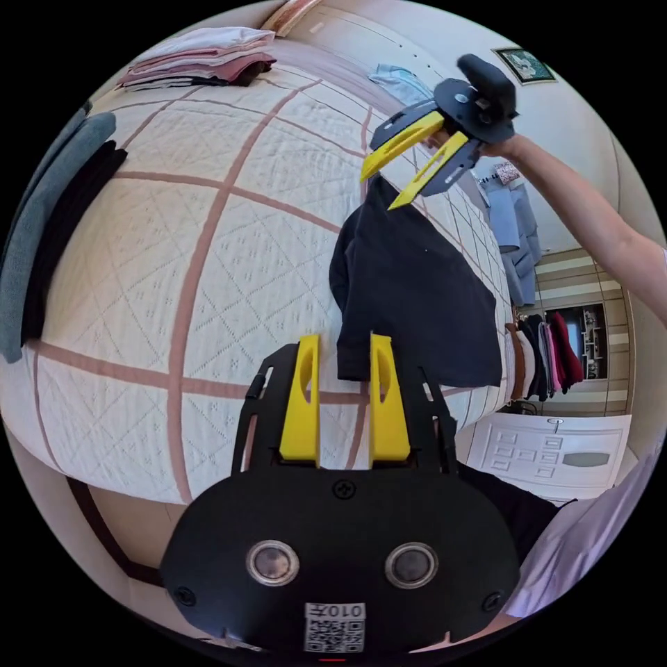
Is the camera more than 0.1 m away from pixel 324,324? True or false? True
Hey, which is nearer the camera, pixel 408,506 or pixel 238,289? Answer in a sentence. Between pixel 408,506 and pixel 238,289, the one more in the foreground is pixel 408,506.
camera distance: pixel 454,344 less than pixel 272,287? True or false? False
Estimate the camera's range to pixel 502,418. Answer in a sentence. The camera is separated from pixel 502,418 by 1.449 m.
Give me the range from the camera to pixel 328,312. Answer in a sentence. Measured from the camera, pixel 328,312 is 0.175 m away.
